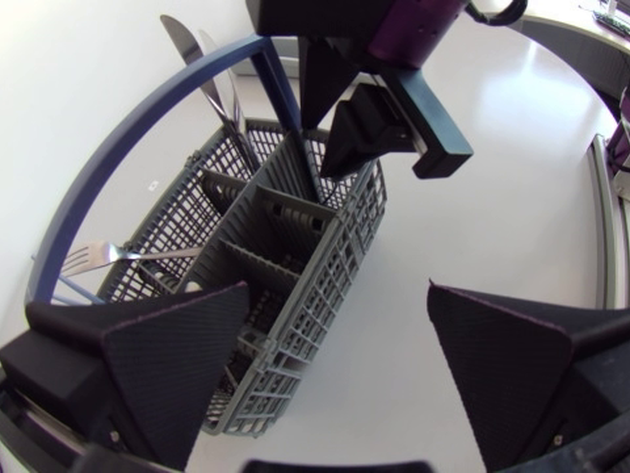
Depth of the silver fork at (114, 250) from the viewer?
about 0.201 metres
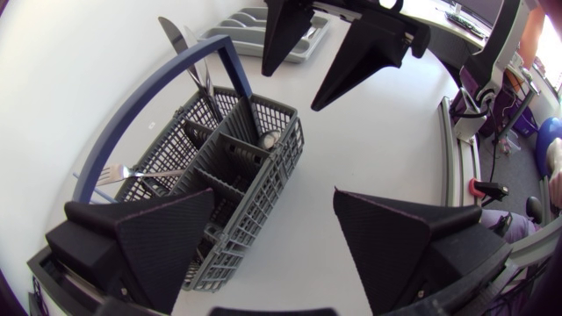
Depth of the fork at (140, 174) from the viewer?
about 0.207 metres
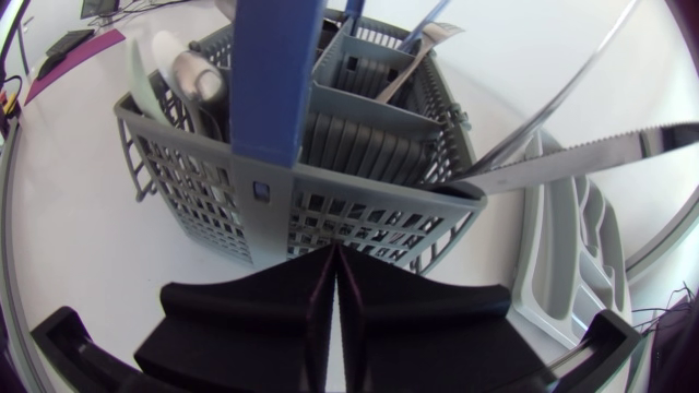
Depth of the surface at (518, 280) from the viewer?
about 0.164 metres
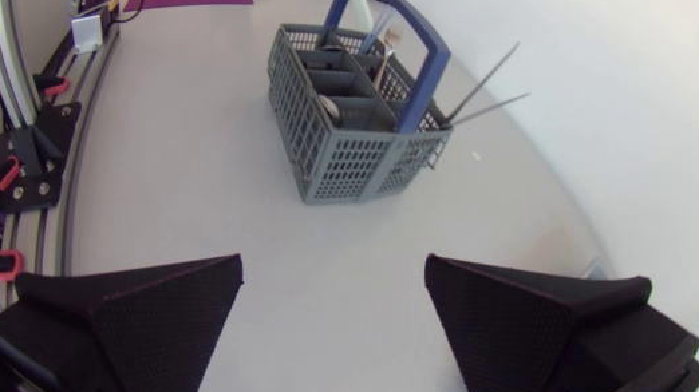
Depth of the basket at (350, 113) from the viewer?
about 0.311 metres
